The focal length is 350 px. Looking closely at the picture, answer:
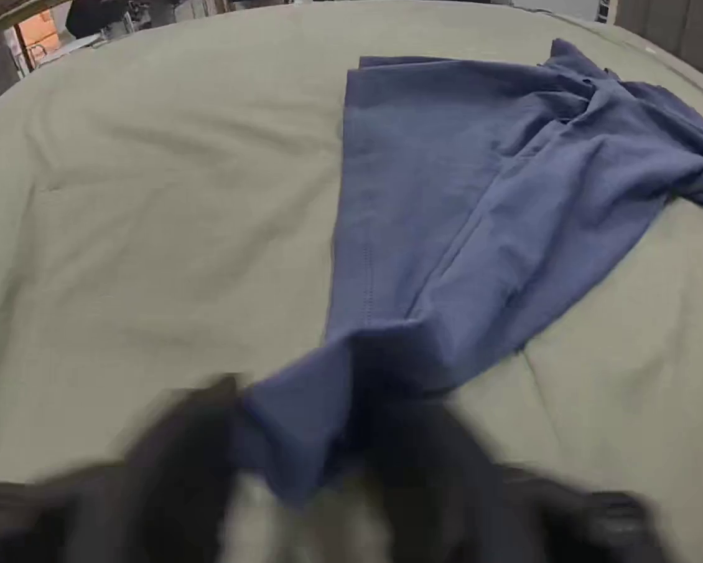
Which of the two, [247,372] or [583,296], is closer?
[247,372]

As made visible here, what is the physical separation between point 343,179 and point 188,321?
12.8cm

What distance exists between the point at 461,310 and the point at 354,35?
0.51 m

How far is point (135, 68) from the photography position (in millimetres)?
434

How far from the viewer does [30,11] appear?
857 millimetres

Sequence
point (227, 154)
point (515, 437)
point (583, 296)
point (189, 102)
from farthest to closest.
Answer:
point (189, 102), point (227, 154), point (583, 296), point (515, 437)

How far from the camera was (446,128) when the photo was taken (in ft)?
0.85

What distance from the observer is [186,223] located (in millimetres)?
198

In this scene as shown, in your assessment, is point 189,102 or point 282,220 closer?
point 282,220

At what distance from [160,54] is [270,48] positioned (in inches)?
9.15

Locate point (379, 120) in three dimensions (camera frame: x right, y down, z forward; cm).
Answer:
(2.5, -12.9, 26.7)

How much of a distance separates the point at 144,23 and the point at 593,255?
3.02m

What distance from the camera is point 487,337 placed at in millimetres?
149

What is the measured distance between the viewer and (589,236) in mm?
189

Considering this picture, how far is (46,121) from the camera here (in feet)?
1.07

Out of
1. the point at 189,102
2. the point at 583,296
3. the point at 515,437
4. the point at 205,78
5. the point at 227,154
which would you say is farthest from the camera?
the point at 205,78

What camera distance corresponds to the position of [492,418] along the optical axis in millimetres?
133

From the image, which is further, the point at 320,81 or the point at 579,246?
the point at 320,81

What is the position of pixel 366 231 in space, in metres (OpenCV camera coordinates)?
(0.008, -0.027, 0.191)

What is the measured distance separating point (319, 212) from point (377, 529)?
0.533 ft

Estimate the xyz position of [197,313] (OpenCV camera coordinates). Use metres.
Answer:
(-0.073, 0.017, 0.160)

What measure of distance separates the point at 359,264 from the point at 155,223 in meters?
0.13

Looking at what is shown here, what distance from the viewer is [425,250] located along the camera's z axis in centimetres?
18.2
